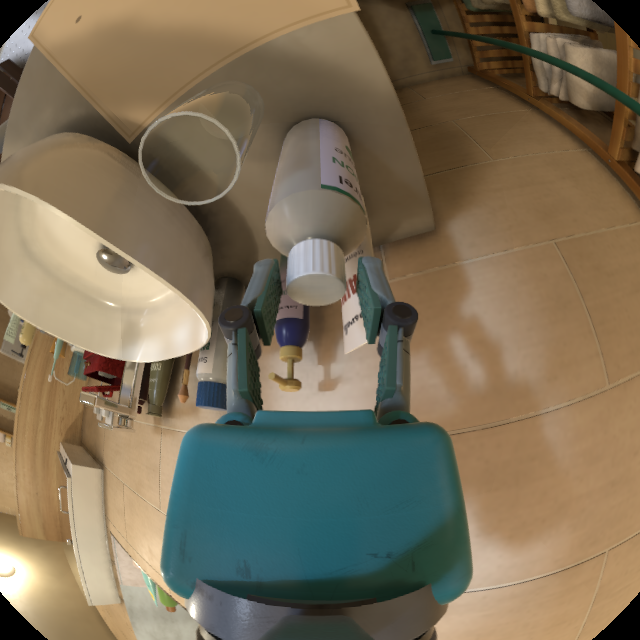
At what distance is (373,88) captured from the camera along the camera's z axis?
0.157 metres

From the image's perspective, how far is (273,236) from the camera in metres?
0.152

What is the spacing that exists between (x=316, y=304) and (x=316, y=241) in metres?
0.037

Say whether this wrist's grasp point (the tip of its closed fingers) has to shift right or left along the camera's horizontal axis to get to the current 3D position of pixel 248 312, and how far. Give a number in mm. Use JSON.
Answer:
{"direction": "left", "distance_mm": 29}

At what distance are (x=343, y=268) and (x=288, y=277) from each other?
0.030 meters

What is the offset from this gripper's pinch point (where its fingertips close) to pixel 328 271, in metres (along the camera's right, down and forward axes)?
(0.005, -0.007, -0.012)

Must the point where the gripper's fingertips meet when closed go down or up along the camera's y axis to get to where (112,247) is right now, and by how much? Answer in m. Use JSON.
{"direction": "up", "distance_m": 0.037}

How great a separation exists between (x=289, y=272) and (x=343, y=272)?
0.029 metres

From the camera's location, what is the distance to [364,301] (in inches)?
4.84

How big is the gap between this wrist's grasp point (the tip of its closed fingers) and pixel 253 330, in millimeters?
45

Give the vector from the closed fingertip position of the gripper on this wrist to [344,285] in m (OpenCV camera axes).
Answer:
(0.014, -0.001, -0.004)

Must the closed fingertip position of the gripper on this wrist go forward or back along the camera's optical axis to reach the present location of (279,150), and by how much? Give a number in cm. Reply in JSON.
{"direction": "forward", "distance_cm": 8.5}

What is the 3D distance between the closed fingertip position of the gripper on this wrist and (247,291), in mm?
39

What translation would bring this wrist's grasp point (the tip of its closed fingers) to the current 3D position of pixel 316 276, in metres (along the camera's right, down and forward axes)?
(-0.001, -0.005, -0.012)

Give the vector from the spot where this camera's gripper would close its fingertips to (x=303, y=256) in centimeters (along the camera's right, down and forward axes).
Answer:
(-0.8, -1.6, -0.8)

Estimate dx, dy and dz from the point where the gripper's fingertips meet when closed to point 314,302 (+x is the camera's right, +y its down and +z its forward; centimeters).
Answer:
(-0.2, 0.7, 1.1)

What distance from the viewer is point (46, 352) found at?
736 millimetres

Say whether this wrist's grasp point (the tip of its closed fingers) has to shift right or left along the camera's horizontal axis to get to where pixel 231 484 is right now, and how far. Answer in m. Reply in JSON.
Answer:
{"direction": "left", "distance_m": 0.018}

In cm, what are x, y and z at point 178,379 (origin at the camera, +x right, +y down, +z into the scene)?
(-30.4, 12.8, 47.6)

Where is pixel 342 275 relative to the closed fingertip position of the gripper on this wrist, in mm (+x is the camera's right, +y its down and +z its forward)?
(12, -6, -6)
